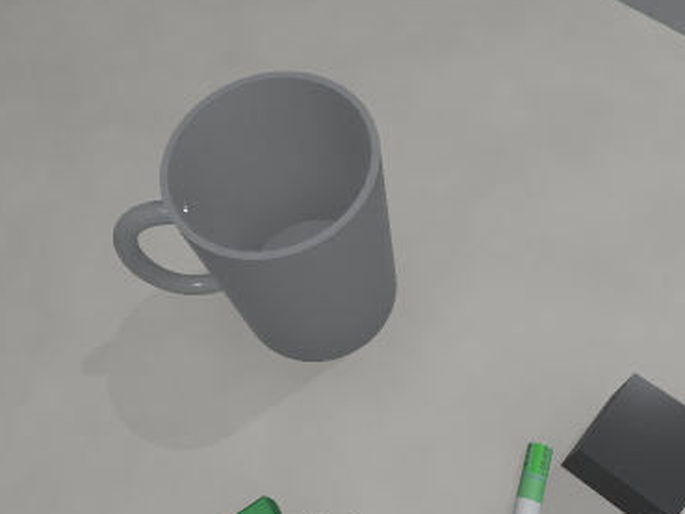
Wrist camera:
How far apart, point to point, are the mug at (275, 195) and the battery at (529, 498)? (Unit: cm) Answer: Approx. 17.9 cm
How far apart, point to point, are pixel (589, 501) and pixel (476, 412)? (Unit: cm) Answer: Approx. 5.8 cm
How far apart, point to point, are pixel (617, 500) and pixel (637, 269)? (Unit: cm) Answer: Approx. 11.2 cm
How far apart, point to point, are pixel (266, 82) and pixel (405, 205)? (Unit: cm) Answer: Approx. 12.2 cm
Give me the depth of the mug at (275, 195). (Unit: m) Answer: Approx. 0.319 m
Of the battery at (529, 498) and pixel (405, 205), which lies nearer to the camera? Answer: The battery at (529, 498)
